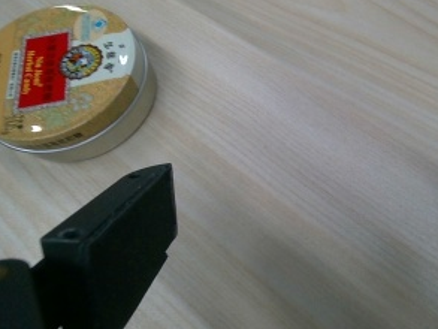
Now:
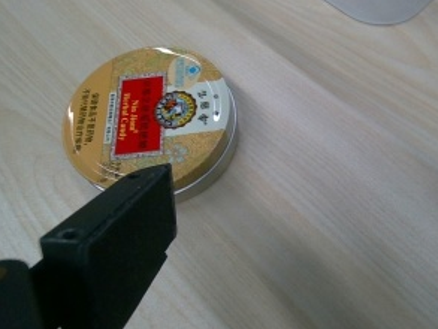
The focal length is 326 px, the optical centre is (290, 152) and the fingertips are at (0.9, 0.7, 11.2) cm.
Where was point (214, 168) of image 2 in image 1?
[125, 115]
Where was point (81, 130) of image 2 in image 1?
out of view
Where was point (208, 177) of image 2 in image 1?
[120, 124]
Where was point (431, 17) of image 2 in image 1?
out of view
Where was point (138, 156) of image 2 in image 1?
[42, 107]
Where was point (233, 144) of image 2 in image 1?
[148, 94]
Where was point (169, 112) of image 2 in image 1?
[75, 64]
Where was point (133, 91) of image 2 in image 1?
[38, 49]
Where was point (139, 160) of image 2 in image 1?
[43, 111]
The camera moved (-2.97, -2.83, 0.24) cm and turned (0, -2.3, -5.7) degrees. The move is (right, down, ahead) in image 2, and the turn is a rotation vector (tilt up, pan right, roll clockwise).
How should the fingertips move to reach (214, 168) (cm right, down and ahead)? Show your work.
In image 1: (125, 115)
Lens distortion: small
Corrected for the turn = (125, 115) rotated by (0, 2.3, 5.7) degrees = (145, 100)
Parallax in x = 145 - 214 = -69 px
Pixels from centre = 145 - 290 = -145 px
Depth = (focal length × move right - pixels from centre × move ahead) / parallax = (326 × (-2.97) - (-145) × 0.24) / (-69) = (-968.22 - (-34.8)) / (-69) = -933.42 / (-69) = 13.5 cm
Right of the camera = (x - centre x) × depth / focal length = (214 - 290) × 13.5 / 326 = -3.1 cm
Down from the camera = (y - centre y) × depth / focal length = (168 - 152) × 13.5 / 326 = 0.7 cm
From the fingertips = (right, down, depth) - fingertips = (-3.1, 0.7, 13.5) - (0.9, 0.7, 11.2) = (-4.0, 0.0, 2.3) cm
Between the fingers? no
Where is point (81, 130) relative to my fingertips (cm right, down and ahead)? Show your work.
In image 1: out of view, so can't triangulate
Depth ≈ 13.1 cm
Right of the camera = (x - centre x) × depth / focal length = (81 - 290) × 13.1 / 326 = -8.4 cm
Down from the camera = (y - centre y) × depth / focal length = (130 - 152) × 13.1 / 326 = -0.9 cm
From the fingertips = (right, down, depth) - fingertips = (-8.4, -0.9, 13.1) - (0.9, 0.7, 11.2) = (-9.3, -1.6, 1.9) cm
Between the fingers? no
